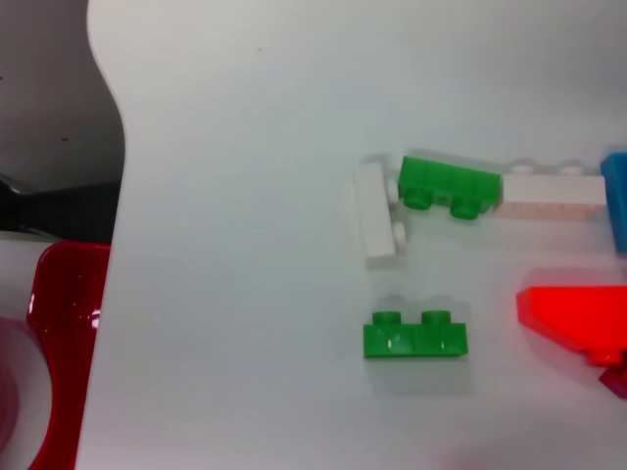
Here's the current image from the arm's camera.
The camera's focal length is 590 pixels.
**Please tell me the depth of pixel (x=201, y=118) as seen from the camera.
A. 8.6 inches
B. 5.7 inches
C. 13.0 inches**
A.

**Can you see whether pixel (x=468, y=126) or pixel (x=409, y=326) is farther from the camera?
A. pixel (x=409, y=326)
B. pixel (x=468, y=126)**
B.

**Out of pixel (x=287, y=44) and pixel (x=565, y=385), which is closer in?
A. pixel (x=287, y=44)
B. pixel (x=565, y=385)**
B.

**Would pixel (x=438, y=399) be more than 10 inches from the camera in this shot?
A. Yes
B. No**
B.

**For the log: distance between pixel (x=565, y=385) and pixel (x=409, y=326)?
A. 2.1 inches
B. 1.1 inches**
A.

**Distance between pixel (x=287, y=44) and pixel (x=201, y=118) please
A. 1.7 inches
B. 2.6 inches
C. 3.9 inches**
A.

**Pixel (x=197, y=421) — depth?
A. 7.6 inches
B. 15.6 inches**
A.

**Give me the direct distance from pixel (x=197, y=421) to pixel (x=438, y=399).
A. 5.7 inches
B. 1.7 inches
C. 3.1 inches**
C.

